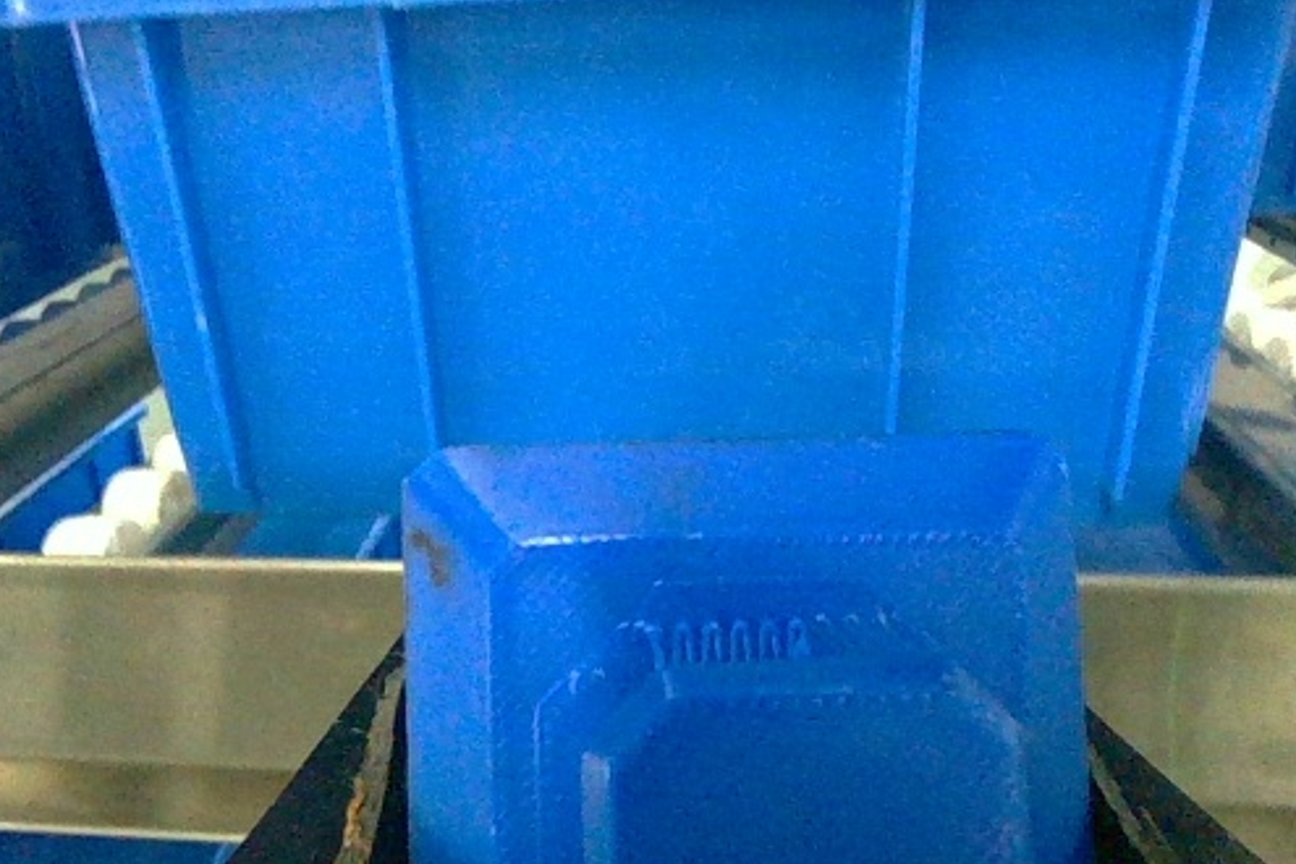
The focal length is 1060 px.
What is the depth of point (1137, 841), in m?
0.067
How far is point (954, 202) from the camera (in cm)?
28.7
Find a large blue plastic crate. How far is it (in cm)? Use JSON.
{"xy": [744, 739], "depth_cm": 6.4}
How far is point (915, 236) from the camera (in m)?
0.291
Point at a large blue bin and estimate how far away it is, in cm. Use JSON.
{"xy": [744, 195], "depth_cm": 29.1}
